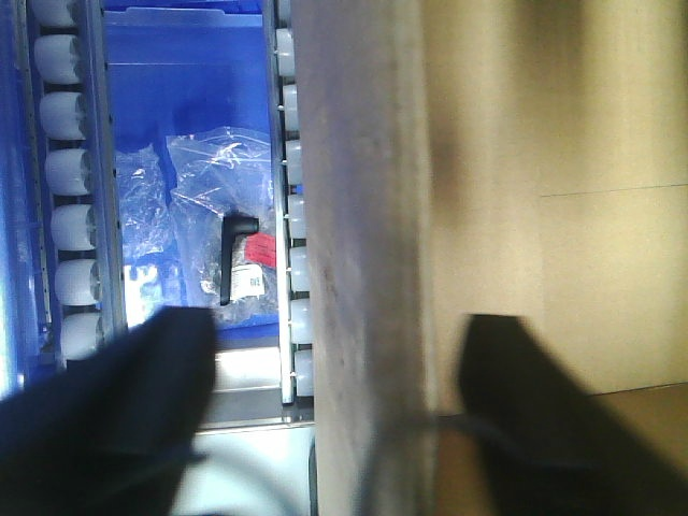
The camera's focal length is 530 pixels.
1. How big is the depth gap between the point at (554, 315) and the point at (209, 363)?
Roughly 210 mm
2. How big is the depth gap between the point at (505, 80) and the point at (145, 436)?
Roughly 223 mm
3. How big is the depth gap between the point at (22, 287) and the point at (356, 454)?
Roughly 198 mm
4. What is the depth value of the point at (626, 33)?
Roughly 316 mm
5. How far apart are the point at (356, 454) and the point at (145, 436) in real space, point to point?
Roughly 41 mm
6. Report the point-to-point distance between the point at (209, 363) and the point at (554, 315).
Roughly 261 mm
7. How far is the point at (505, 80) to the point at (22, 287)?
Roughly 295 mm
